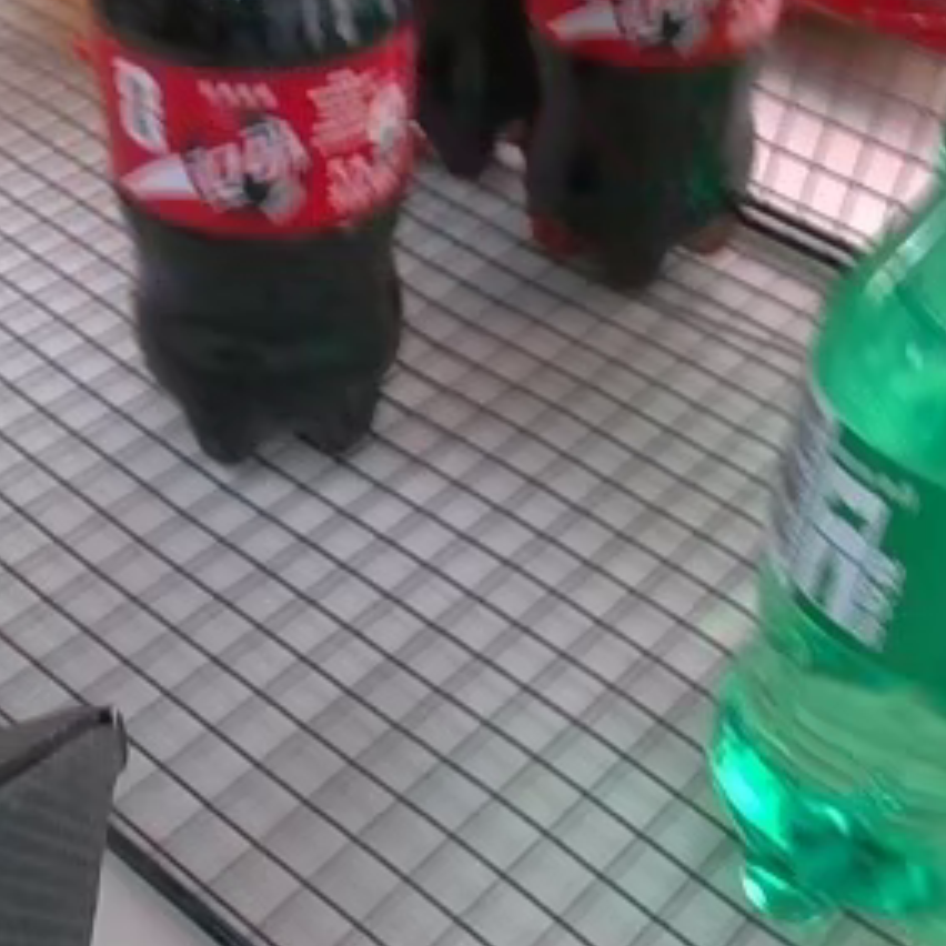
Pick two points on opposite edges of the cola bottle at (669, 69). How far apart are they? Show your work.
Physical size ~ 5.1 cm
Edge pixels: (541, 69), (754, 69)
Size in the image = 754 - 541 = 213 px
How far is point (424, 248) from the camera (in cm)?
36.6
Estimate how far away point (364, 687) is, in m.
0.267
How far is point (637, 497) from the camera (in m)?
0.308
